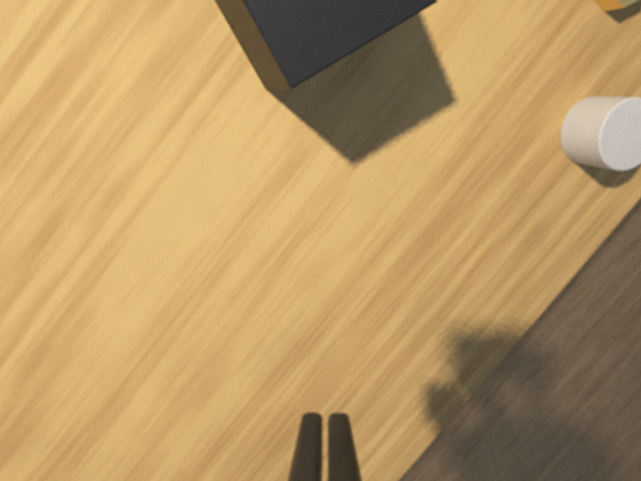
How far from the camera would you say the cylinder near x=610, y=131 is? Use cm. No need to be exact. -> 24 centimetres
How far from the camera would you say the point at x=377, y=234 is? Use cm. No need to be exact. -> 26 centimetres
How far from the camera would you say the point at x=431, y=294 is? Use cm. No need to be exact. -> 28 centimetres
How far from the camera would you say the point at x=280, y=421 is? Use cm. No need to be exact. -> 29 centimetres
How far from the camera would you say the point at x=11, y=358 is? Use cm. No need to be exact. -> 24 centimetres
